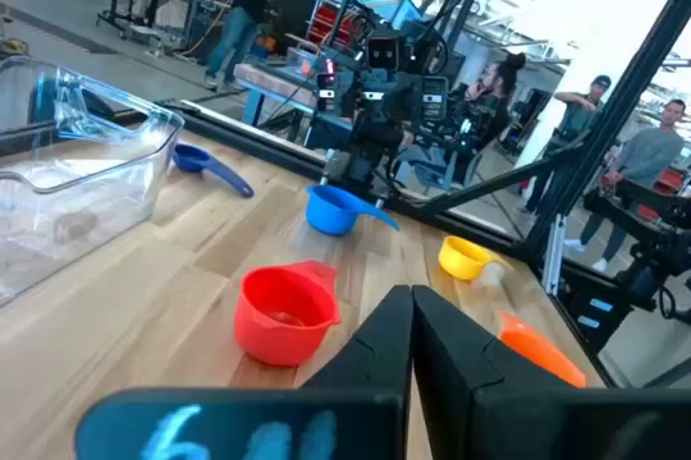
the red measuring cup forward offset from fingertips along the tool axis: 22 centimeters.
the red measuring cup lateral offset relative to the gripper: 9 centimeters to the left.
